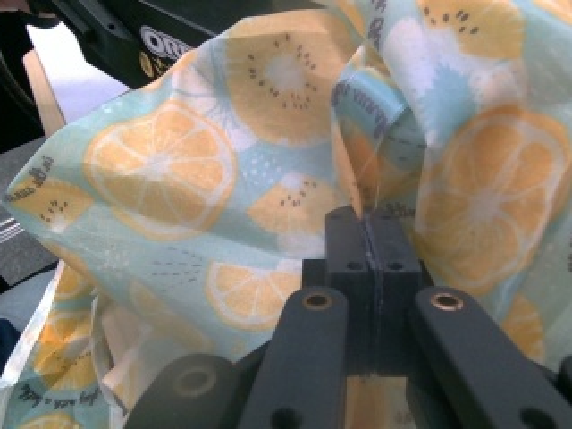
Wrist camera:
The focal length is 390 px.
Find the real distance, not the image one, between the surface at [531, 40] and the surface at [445, 197].
1. 51 mm
2. 103 mm
1.
Find the depth of the surface at [403, 134].
1. 76 mm
2. 48 mm
3. 120 mm
4. 30 mm
3.
camera to the surface at [25, 129] distance pls
1. 1310 mm
2. 843 mm
1.
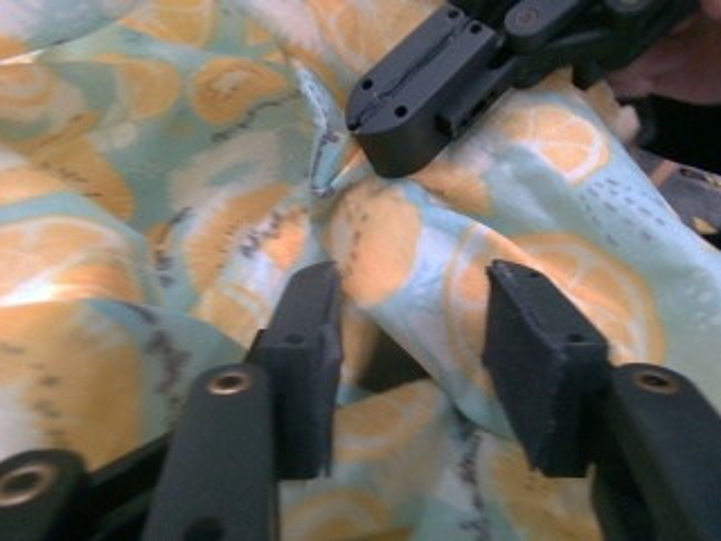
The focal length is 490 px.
Find the real distance, not the image one, between the surface at [591, 391] and the surface at [217, 411].
1. 52 mm
2. 31 mm
1.
Find the depth of the surface at [591, 391].
1. 159 mm
2. 70 mm
3. 106 mm
4. 47 mm
2.
camera to the surface at [514, 134] distance pls
1. 223 mm
2. 128 mm
2.
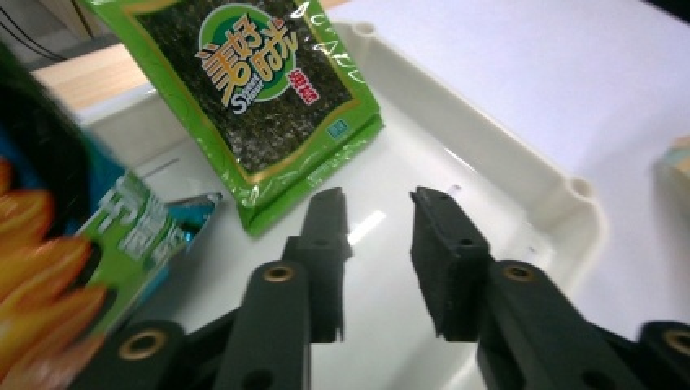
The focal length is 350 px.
Find the real distance, not the image one, between the surface at [614, 64] and the surface at [541, 234].
1. 231 mm
2. 121 mm
1.
Find the depth of the surface at [541, 234].
1. 38 mm
2. 117 mm
3. 207 mm
4. 66 mm
3.
camera to the surface at [213, 153] distance pls
1. 102 mm
2. 168 mm
3. 277 mm
2.
